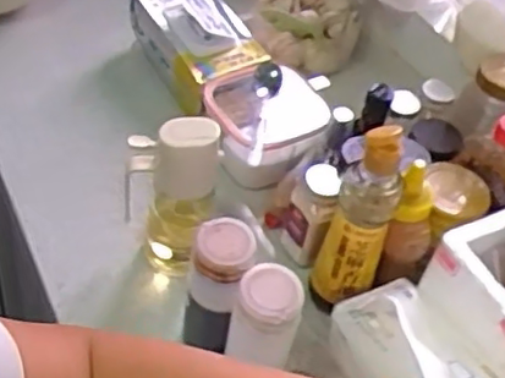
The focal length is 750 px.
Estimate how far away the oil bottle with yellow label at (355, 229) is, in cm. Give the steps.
Edge pixels: (392, 125), (328, 310)
Physical size ≈ 19.1 cm
Size in pixels = sqrt((392 - 328)^2 + (310 - 125)^2) = 196 px
Distance = focal length * physical size / size in pixels = 750 * 19.1 / 196 = 73.1 cm
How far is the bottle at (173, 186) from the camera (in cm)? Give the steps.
Edge pixels: (179, 117), (166, 273)
Physical size ≈ 16.8 cm
Size in pixels = sqrt((179 - 166)^2 + (273 - 117)^2) = 157 px
Distance = focal length * physical size / size in pixels = 750 * 16.8 / 157 = 80.3 cm
